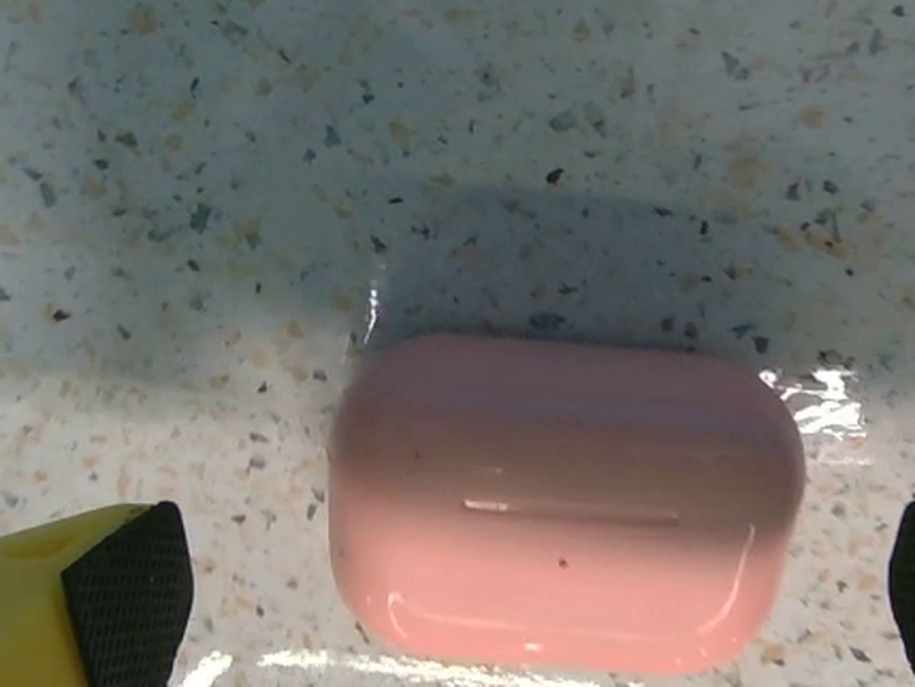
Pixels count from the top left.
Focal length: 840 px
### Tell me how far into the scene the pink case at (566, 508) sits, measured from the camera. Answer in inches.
Around 3.9 inches

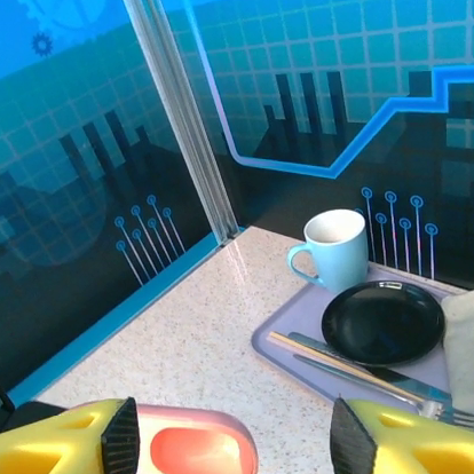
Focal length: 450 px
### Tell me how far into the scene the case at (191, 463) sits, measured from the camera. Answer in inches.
Around 4.7 inches

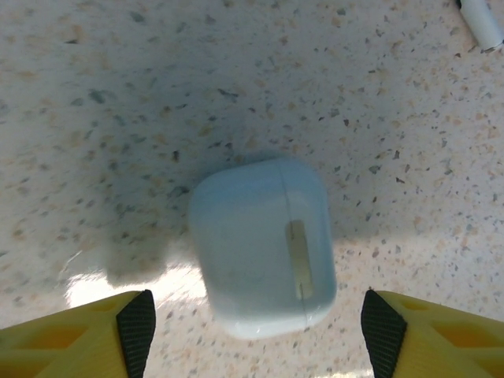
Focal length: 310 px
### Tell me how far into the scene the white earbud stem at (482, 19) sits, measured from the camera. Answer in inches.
Around 4.0 inches

